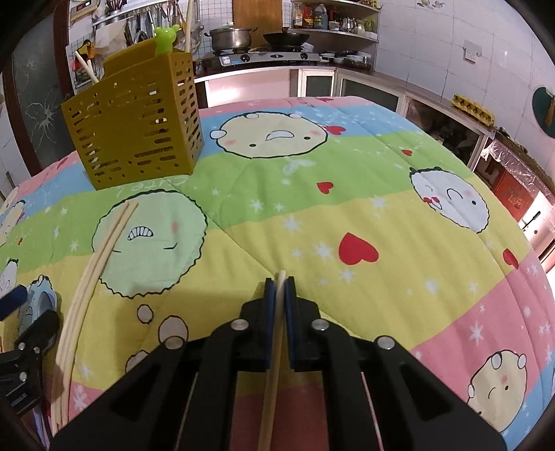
In the depth comparison of point 221,388 and the quilt @ 347,215, the closer one is point 221,388.
Point 380,155 sits 0.21 m from the camera.
The distance from the camera to point 364,229 is 0.14 m.
Point 122,276 and point 401,254 are 0.20 m apart.
